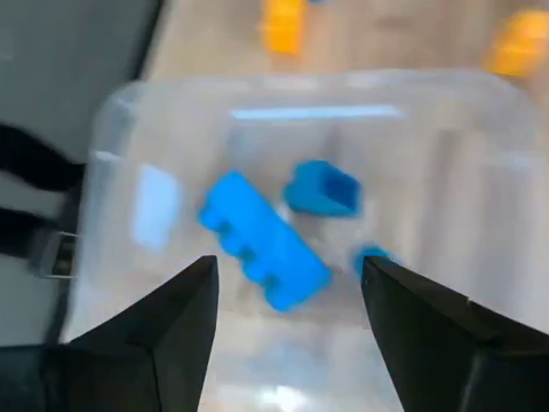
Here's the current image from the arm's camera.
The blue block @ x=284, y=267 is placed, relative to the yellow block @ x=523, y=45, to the left in this shot.
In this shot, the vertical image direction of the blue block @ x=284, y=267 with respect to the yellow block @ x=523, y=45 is down.
